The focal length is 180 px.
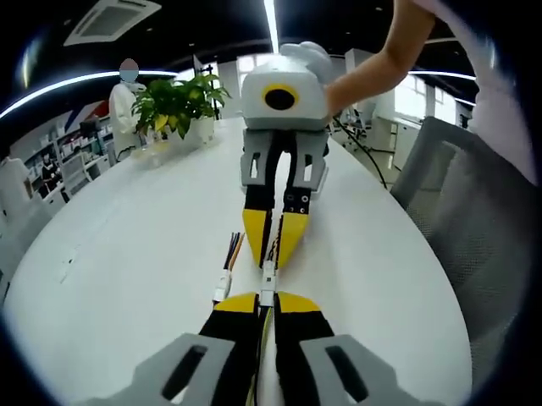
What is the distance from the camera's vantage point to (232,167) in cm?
41.2

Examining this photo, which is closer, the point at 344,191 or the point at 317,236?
the point at 317,236

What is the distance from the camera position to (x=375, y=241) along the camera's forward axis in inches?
7.27

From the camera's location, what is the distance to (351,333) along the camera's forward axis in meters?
0.104

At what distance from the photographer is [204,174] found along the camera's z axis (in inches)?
15.39

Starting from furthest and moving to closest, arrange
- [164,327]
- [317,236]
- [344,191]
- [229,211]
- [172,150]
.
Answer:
1. [172,150]
2. [344,191]
3. [229,211]
4. [317,236]
5. [164,327]

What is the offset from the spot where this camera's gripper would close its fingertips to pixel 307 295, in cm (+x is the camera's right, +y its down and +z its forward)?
(3.6, 2.7, 1.7)

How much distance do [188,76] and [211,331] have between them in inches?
275.54

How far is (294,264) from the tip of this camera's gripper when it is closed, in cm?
5.6

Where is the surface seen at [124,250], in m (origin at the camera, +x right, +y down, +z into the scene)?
(-0.214, 0.063, 0.193)

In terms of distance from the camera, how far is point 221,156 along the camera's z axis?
19.30 inches

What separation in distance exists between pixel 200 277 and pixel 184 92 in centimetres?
58.4

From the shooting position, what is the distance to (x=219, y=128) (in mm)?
1011

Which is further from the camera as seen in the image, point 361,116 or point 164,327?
point 361,116

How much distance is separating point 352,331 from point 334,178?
0.280 meters

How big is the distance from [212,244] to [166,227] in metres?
0.095

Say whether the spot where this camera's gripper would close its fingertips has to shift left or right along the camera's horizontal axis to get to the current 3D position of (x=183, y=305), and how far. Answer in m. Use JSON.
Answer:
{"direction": "left", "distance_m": 0.079}

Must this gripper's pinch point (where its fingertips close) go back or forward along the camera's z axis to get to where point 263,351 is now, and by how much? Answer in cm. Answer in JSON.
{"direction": "back", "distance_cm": 2.3}

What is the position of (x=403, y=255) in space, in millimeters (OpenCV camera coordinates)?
(155, 55, 159)

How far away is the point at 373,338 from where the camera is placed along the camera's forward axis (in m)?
0.096

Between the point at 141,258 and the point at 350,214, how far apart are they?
290 mm

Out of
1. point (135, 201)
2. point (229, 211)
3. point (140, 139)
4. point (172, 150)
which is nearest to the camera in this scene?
point (229, 211)

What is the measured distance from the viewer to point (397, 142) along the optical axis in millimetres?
2217

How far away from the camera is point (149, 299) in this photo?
136 millimetres

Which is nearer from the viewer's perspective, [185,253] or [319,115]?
[319,115]

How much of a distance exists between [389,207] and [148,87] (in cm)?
81.1

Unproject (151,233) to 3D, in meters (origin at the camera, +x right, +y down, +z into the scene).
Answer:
(-0.179, 0.038, 0.224)
